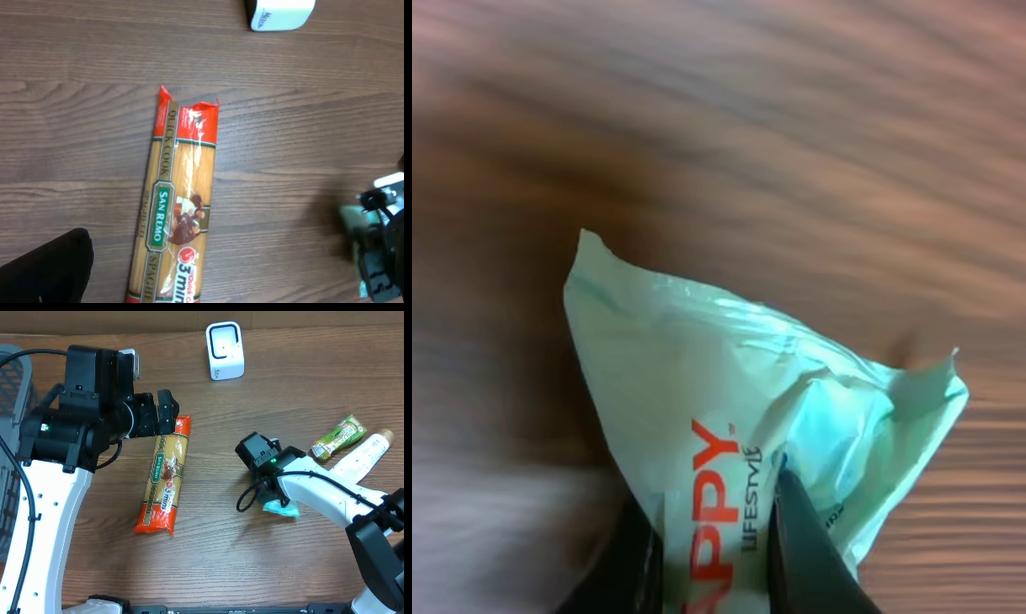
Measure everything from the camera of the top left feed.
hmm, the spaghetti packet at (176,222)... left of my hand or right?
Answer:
left
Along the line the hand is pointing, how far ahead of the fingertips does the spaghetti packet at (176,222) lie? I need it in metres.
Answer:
0.189 metres
